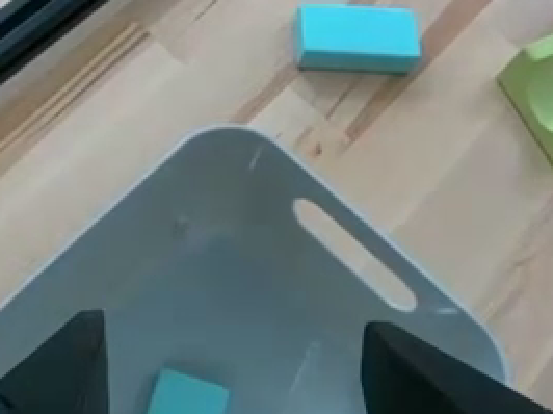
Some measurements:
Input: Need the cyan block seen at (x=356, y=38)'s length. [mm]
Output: 63 mm
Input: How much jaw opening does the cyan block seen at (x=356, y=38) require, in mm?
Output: 32 mm
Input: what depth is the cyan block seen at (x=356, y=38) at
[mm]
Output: 336 mm
